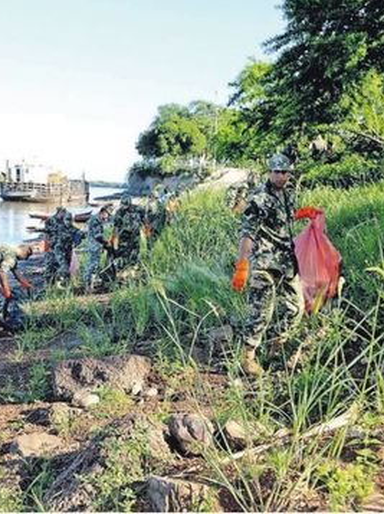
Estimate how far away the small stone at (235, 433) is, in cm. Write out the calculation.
Edges: (222, 433), (252, 433)
Physical span ~ 16.9 cm
Apparent span = 252 - 222 = 30 px
Focal length ~ 610 px
Distance from the camera = focal length * physical span / apparent span = 610 * 16.9 / 30 = 343.6 cm
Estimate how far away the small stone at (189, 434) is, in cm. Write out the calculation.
Edges: (166, 431), (214, 431)
Physical span ~ 27.5 cm
Apparent span = 214 - 166 = 48 px
Distance from the camera = focal length * physical span / apparent span = 610 * 27.5 / 48 = 349.5 cm
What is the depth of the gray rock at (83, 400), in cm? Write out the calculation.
Edges: (71, 397), (99, 401)
Physical span ~ 21.9 cm
Apparent span = sqrt((99 - 71)**2 + (401 - 397)**2) = 28 px
Distance from the camera = focal length * physical span / apparent span = 610 * 21.9 / 28 = 477.1 cm
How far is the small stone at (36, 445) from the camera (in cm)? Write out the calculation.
Edges: (10, 447), (63, 442)
Physical span ~ 34.4 cm
Apparent span = sqrt((63 - 10)**2 + (447 - 442)**2) = 53 px
Distance from the camera = focal length * physical span / apparent span = 610 * 34.4 / 53 = 395.9 cm
